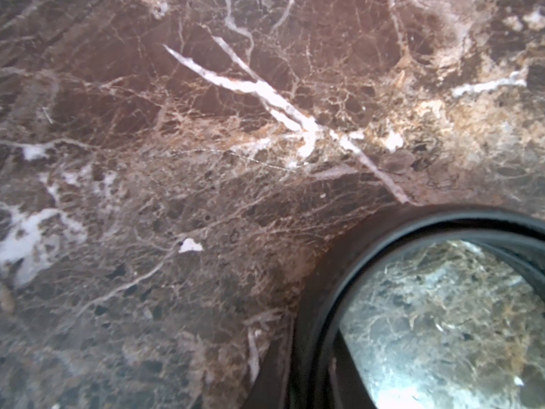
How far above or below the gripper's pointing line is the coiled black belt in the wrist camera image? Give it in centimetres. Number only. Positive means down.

-2.9

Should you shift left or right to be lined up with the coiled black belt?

right

